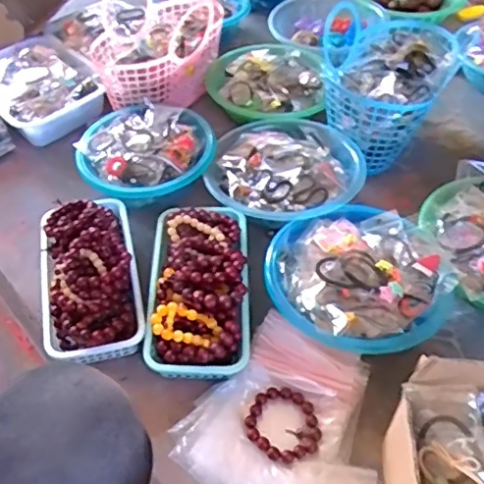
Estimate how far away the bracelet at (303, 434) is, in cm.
65.3
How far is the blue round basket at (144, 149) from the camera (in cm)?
93.9
